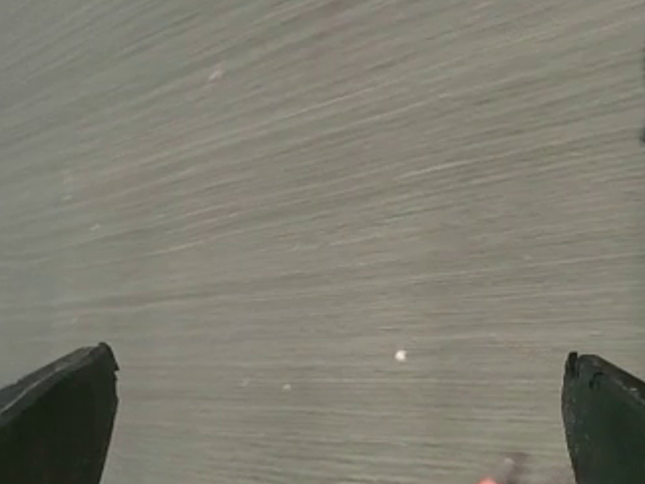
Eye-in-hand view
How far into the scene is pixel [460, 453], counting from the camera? 0.345 m.
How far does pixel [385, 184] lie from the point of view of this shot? 0.401 m.
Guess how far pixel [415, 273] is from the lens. 0.379 m.
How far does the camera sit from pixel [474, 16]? 0.378 m.
